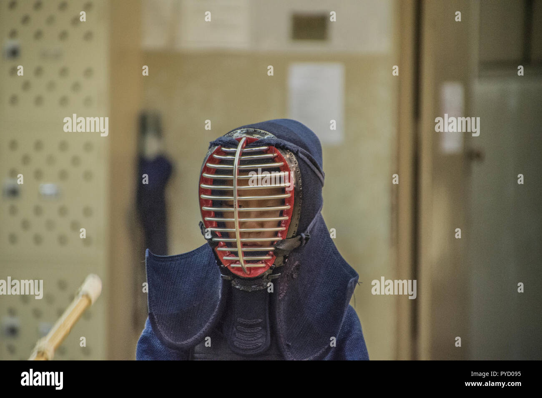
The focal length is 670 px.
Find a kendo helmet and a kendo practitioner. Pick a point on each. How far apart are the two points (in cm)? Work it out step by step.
Kendo helmet: pixel (251, 202), depth ≈ 119.9 cm
Kendo practitioner: pixel (256, 260), depth ≈ 120.6 cm
Offset in the image plane ≈ 10.4 cm
Depth offset = 120.6 - 119.9 = 0.7 cm
Total distance = √(offset in the image plane² + depth offset²) = √(10.4² + 0.7²) = 10.4 cm
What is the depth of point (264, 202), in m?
1.204
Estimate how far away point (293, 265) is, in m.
1.235
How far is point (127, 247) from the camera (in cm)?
139.9
